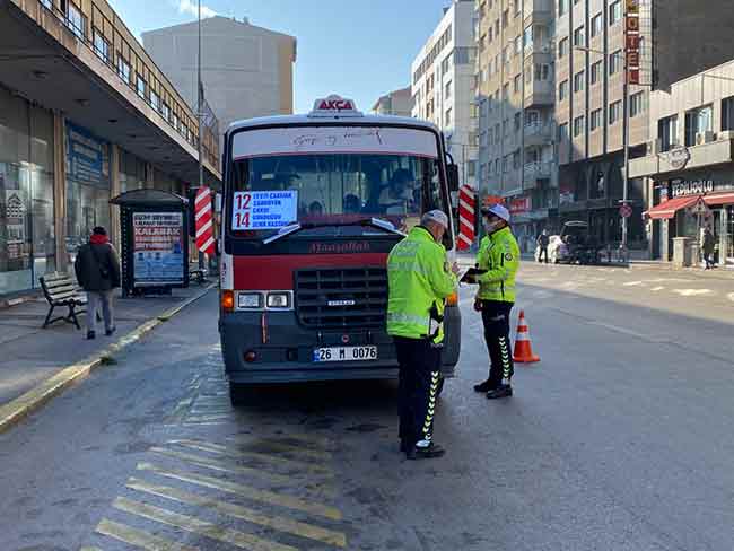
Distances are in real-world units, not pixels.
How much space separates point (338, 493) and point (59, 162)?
18.7 meters

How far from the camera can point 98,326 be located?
1355 centimetres

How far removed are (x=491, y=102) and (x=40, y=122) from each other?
199 feet

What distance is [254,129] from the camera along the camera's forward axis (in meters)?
7.18

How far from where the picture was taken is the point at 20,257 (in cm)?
1838

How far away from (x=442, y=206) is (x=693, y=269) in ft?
95.7

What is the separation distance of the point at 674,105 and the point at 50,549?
40183 mm

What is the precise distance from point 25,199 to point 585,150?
41156mm

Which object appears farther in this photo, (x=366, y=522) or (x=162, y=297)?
(x=162, y=297)

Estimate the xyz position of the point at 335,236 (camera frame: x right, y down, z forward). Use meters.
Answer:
(-0.27, -0.34, 6.65)

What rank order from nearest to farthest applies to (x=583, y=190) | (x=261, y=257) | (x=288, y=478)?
(x=288, y=478)
(x=261, y=257)
(x=583, y=190)

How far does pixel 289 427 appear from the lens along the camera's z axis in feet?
21.5

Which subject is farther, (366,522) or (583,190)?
(583,190)

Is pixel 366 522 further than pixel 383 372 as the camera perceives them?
No

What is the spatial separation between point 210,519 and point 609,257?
40.6 metres

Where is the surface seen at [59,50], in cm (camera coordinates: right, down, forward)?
(-569, -417, 1401)

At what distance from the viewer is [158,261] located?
796 inches

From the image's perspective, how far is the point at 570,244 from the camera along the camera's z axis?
140ft

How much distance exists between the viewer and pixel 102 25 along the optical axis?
2248cm

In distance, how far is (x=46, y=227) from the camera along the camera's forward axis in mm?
20281

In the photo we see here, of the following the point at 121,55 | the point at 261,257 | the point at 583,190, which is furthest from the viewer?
the point at 583,190

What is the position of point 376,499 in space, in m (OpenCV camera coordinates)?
(0.06, 1.38, 4.65)

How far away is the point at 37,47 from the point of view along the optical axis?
1391 cm
